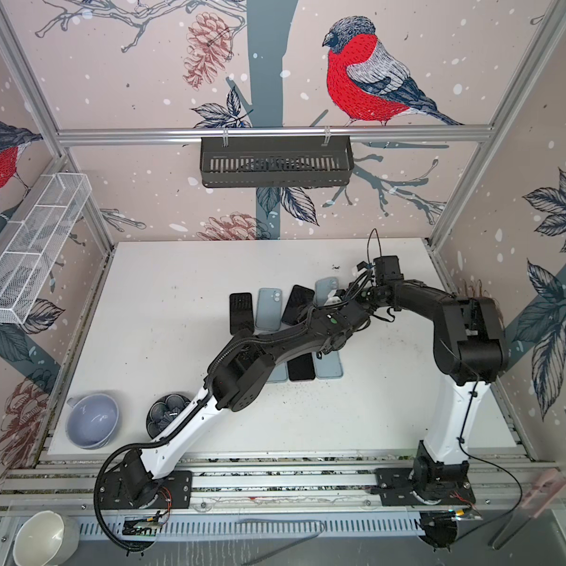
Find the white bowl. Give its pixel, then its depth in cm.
(46, 537), 68.5 cm
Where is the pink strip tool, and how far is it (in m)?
(551, 484), 0.751 m
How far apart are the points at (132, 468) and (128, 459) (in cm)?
2.0
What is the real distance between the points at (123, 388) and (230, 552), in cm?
45.0
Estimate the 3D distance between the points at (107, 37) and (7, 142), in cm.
34.3
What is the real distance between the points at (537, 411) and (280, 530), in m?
0.668
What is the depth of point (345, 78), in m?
0.889
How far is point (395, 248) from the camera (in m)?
1.238
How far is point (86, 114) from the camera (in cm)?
93.3
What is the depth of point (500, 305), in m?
0.954
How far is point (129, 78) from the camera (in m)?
0.879
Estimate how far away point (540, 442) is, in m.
0.824
